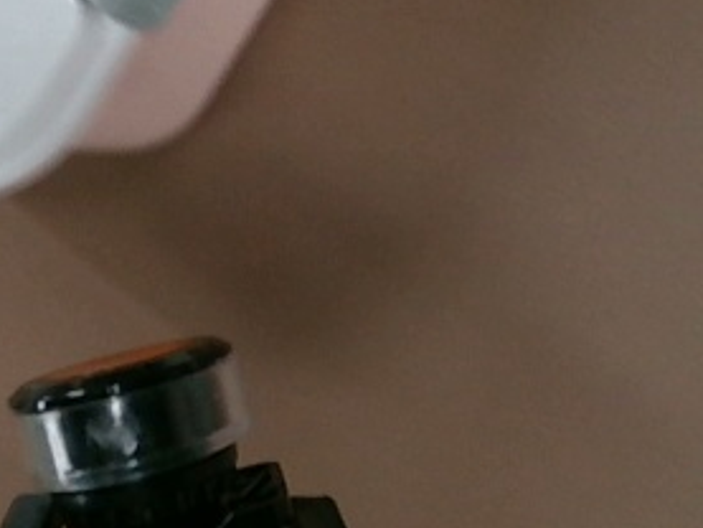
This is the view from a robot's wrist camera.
Operator: Is the switch slimmer than 3.5 cm?
Robot: Yep.
Operator: Should the switch be slid right or left to be centred horizontally, assuming the camera doesn't move?
Robot: Right.
